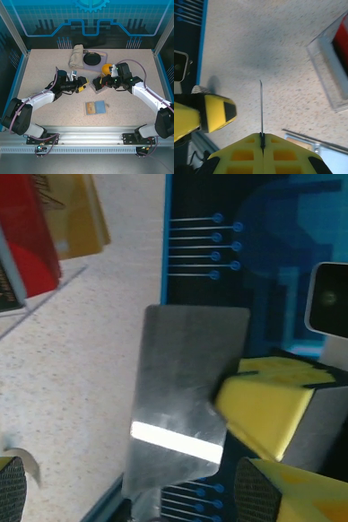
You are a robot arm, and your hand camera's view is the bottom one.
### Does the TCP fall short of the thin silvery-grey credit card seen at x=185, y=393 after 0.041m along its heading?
Yes

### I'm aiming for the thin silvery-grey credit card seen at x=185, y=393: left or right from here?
Right

